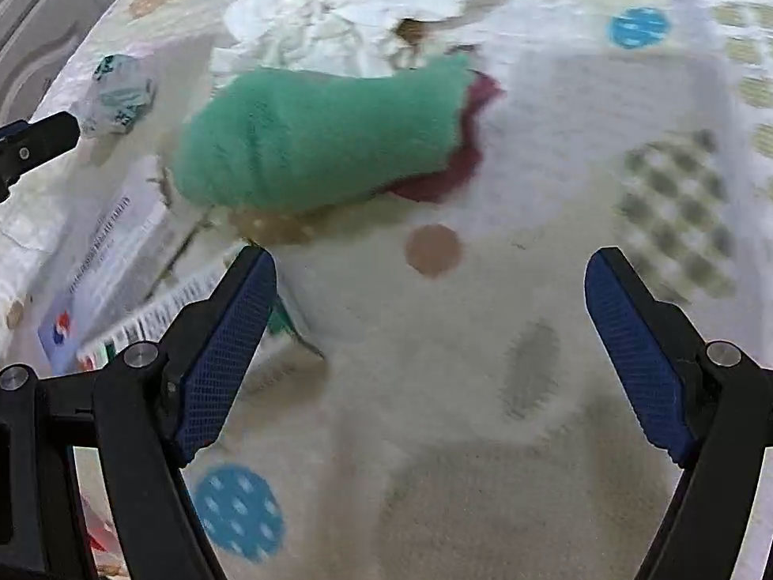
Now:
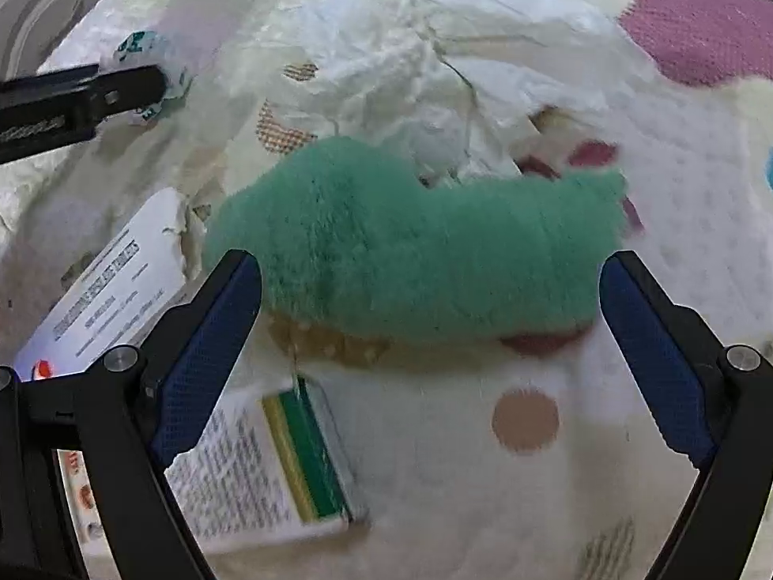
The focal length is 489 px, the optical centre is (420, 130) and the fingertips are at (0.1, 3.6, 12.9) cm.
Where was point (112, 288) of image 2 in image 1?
[112, 235]
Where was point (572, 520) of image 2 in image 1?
[489, 325]
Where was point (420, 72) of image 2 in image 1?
[312, 22]
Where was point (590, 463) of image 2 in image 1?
[494, 274]
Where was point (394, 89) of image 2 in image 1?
[295, 38]
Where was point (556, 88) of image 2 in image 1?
[412, 8]
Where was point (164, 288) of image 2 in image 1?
[151, 218]
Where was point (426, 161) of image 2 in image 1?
[319, 74]
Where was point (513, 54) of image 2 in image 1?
out of view
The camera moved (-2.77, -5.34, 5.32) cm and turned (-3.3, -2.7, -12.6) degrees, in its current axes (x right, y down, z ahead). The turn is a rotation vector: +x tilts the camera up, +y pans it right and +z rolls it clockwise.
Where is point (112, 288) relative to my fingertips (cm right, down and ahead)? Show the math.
Same point in image 1: (112, 235)
Lens distortion: too large to triangulate
Depth by eye ≈ 14.8 cm
Right of the camera ≈ -11.4 cm
Down from the camera ≈ 5.8 cm
Offset = (right, down, depth) − fingertips = (-11.4, 5.8, 14.8) − (0.1, 3.6, 12.9) = (-11.5, 2.2, 1.9) cm
Between the fingers? no
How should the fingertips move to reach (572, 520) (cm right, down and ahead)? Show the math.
Same point in image 1: (489, 325)
Lens distortion: too large to triangulate
Depth by eye ≈ 10.6 cm
Right of the camera ≈ 4.6 cm
Down from the camera ≈ 11.7 cm
Offset = (right, down, depth) − fingertips = (4.6, 11.7, 10.6) − (0.1, 3.6, 12.9) = (4.5, 8.1, -2.3) cm
Between the fingers? no
